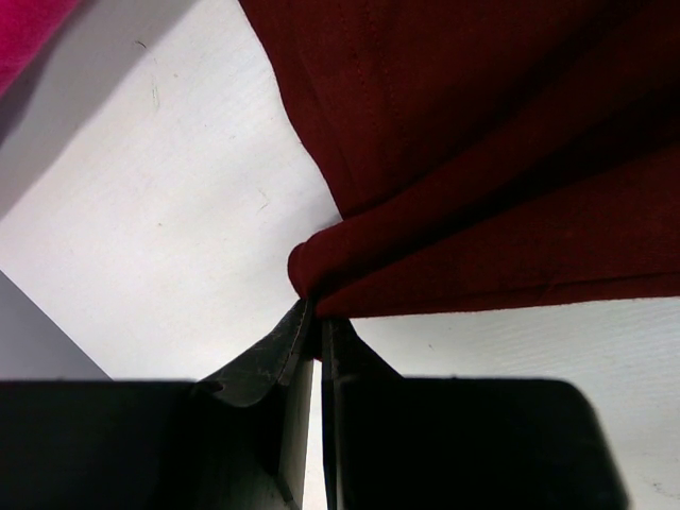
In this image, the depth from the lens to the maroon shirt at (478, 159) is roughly 11.8 centimeters.
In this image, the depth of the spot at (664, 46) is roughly 9.3 centimeters.
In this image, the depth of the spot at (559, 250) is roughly 11.5 centimeters.
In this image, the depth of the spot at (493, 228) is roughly 12.0 centimeters.
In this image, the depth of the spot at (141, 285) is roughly 21.4 centimeters.
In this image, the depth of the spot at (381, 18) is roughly 11.0 centimeters.
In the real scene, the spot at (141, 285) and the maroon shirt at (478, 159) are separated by 17.6 centimeters, point to point.
